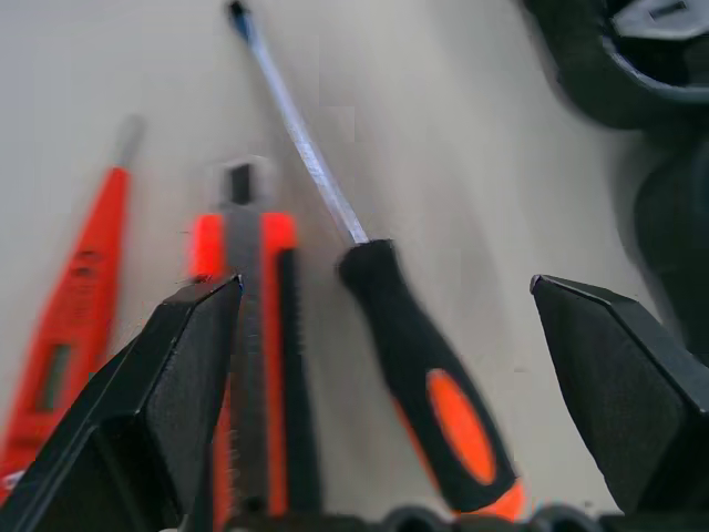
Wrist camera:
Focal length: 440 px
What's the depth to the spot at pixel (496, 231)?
About 0.151m.
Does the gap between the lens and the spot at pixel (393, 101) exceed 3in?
Yep.
